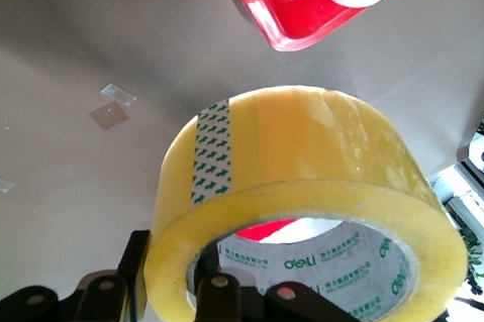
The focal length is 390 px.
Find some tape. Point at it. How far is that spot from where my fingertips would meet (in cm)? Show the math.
Where the fingertips would meet: pixel (173, 252), depth ≈ 16.4 cm
Tape: pixel (314, 155), depth ≈ 11.8 cm
Ahead = object depth − fingertip depth = 11.8 − 16.4 = -4.6 cm
Right of the fingertips ≈ 4.5 cm
Down from the fingertips ≈ -4.7 cm
Straight-line distance = √(ahead² + right² + down²) = √((-4.6)² + 4.5² + (-4.7)²) = 8.0 cm
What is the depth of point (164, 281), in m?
0.139
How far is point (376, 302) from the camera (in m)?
0.157
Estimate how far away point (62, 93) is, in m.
0.273
